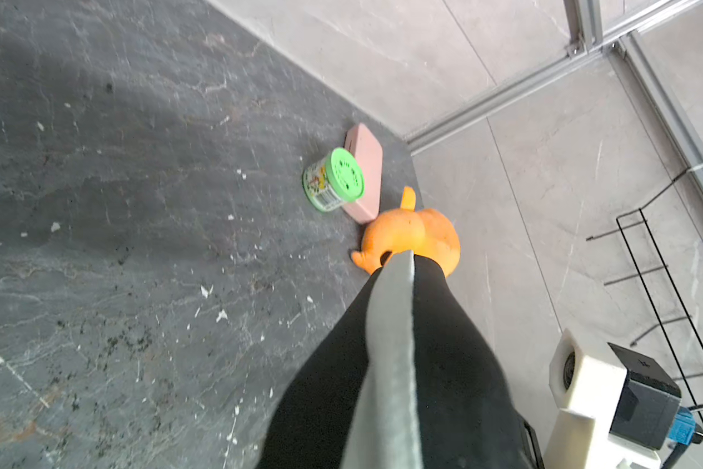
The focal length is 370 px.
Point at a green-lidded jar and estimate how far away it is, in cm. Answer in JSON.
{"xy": [332, 176], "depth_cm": 46.2}
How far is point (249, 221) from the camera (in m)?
0.389
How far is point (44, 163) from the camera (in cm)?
25.6
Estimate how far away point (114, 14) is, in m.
0.342
